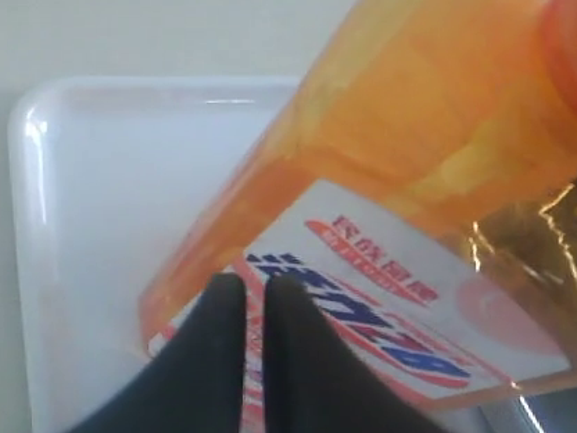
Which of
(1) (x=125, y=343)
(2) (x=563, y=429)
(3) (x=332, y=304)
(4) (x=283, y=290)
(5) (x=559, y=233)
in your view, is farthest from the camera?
(2) (x=563, y=429)

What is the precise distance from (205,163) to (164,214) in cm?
3.8

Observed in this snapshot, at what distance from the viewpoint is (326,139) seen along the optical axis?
0.461ft

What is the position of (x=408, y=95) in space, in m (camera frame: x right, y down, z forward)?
(0.024, -0.024, 0.136)

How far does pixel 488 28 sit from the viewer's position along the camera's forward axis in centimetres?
13.1

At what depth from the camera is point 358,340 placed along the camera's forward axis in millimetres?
182

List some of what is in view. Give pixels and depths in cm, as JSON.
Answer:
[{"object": "bottle", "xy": [440, 122], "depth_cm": 13.3}, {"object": "tray", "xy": [95, 233], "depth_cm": 31.6}]

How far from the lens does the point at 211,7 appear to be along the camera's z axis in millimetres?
399

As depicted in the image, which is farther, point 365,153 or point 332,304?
point 332,304

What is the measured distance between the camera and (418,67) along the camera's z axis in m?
0.137

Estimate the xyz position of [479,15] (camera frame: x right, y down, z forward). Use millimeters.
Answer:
(37, -39, 134)

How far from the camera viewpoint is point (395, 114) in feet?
0.447

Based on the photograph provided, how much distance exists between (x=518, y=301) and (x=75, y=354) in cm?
21.0

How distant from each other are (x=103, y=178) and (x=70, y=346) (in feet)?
0.269

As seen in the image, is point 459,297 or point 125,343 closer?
point 459,297

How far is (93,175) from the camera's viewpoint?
327 millimetres

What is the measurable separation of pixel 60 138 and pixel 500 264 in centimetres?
25.3

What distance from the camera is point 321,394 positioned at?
0.264 ft
